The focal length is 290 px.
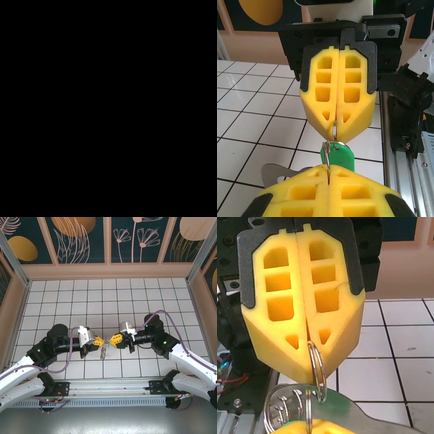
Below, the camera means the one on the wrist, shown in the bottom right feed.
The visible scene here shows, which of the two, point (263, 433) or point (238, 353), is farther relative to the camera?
point (238, 353)

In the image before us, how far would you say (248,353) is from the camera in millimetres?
436

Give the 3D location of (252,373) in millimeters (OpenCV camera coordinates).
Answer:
(-120, 78, 460)

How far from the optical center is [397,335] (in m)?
0.56

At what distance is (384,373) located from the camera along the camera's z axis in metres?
0.48

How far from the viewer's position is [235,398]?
42.6cm

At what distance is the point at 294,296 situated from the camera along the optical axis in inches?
4.49

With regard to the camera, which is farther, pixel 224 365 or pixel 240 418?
pixel 224 365

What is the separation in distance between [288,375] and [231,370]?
1.283 feet

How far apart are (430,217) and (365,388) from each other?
1.400ft

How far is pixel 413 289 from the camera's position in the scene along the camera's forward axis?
2.410ft

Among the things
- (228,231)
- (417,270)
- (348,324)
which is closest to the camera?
(348,324)

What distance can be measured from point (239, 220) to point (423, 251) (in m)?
0.63

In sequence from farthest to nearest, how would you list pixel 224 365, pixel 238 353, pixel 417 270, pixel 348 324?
pixel 417 270 > pixel 224 365 > pixel 238 353 > pixel 348 324

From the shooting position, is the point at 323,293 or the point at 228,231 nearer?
the point at 323,293

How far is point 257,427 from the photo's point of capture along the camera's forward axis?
0.39 m

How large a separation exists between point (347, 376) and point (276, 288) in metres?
0.37

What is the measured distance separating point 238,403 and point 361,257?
0.33 meters

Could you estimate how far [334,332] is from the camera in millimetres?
110

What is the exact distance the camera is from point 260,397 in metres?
0.43

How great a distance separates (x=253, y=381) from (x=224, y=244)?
0.34 m

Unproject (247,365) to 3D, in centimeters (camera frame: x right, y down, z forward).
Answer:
(-12.5, 6.4, 44.8)

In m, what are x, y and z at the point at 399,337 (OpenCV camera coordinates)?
(0.142, 0.023, 0.560)
